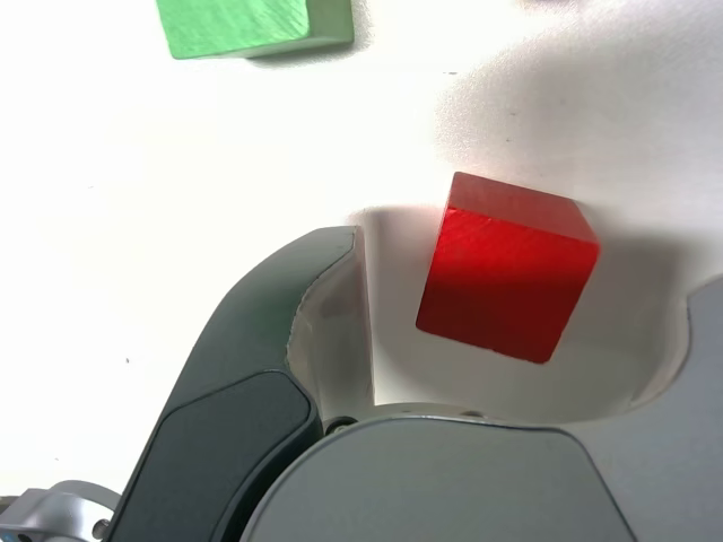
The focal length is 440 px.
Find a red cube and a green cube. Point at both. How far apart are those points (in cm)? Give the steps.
Red cube: pixel (517, 248), depth: about 10.8 cm
Green cube: pixel (201, 27), depth: about 11.0 cm
Offset across the image: about 9.7 cm
Depth offset = 11.0 - 10.8 = 0.2 cm
Distance = sqrt(offset across the image^2 + depth offset^2) = sqrt(9.7^2 + 0.2^2) = 9.7 cm
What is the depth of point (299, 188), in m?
0.165
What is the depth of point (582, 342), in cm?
16.4
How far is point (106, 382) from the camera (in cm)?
24.7
